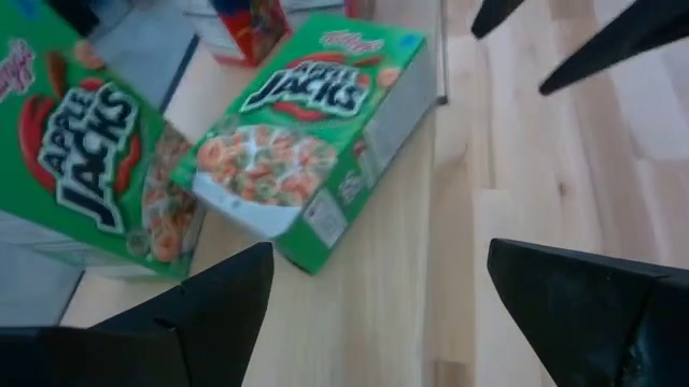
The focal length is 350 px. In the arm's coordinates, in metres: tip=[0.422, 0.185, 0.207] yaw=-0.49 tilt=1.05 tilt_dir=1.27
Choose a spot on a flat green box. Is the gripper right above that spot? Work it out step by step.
Flat green box: pixel (302, 161)
Going straight down, the gripper lands at: (410, 311)
Gap right in the picture ≈ -0.030 m
Gap up in the picture ≈ 0.050 m
Picture right, in the arm's axes = (cos(yaw), sin(yaw)) = (cos(-0.49), sin(-0.49)) = (0.882, -0.471)
Picture up, in the arm's axes = (-sin(yaw), cos(yaw)) = (0.471, 0.882)
Move = gap right × picture right + gap up × picture up = -0.030 × (0.882, -0.471) + 0.050 × (0.471, 0.882) = (-0.003, 0.058) m
New position = tip + move = (0.422, 0.185) + (-0.003, 0.058) = (0.419, 0.243) m
Length of the move = √((-0.003)² + 0.058²) = 0.058 m
Lined up (within 0.02 m)? 0.058 ≥ 0.02, so no
